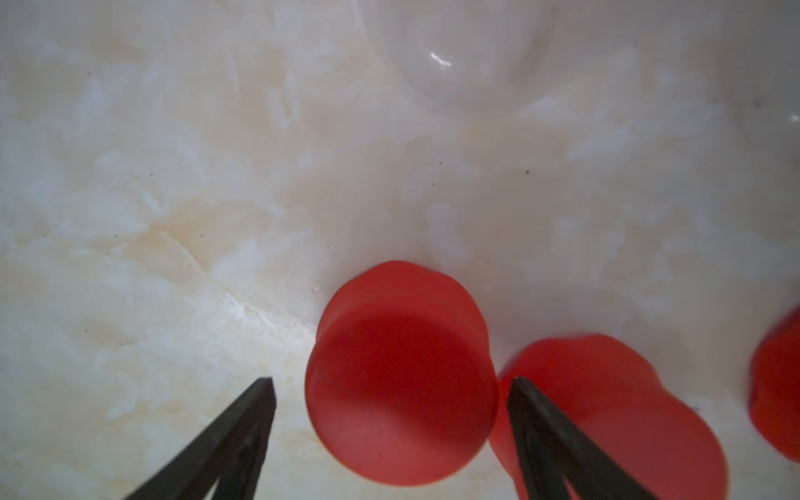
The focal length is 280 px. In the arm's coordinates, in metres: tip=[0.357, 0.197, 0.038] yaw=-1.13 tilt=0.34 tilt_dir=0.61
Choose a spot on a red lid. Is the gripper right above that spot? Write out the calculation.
Red lid: pixel (398, 347)
Where the gripper would land: (392, 399)
Offset right in the image ≈ 0.002 m
Offset up in the image ≈ 0.021 m
Image right, in the arm's axes = (cos(yaw), sin(yaw)) = (cos(-1.13), sin(-1.13)) = (0.427, -0.904)
Image up, in the arm's axes = (-sin(yaw), cos(yaw)) = (0.904, 0.427)
Move = offset right × image right + offset up × image up = 0.002 × (0.427, -0.904) + 0.021 × (0.904, 0.427) = (0.020, 0.007) m
New position = tip + move = (0.357, 0.197) + (0.020, 0.007) = (0.377, 0.204) m
Distance to move = √(0.020² + 0.007²) = 0.021 m
Lined up (within 0.02 m)? 0.021 ≥ 0.02, so no
